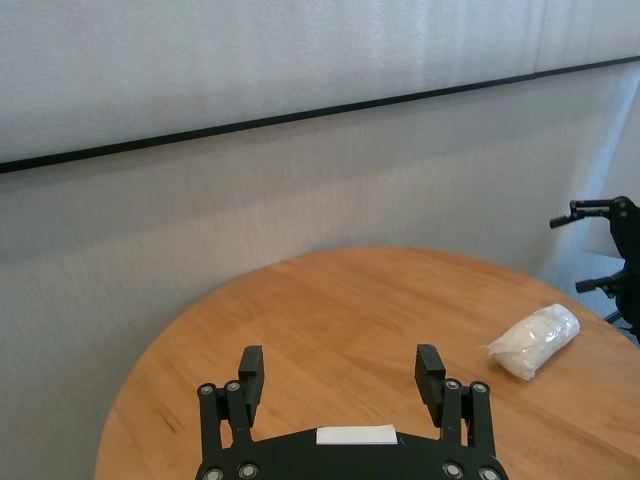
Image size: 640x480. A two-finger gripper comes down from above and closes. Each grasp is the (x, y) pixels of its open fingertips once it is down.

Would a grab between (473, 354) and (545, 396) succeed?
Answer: No

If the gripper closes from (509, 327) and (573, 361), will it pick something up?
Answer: Yes

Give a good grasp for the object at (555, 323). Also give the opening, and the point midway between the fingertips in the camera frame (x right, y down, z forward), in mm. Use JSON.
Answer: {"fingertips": [[495, 334], [564, 372]], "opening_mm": 79, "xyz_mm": [235, 120, 431]}

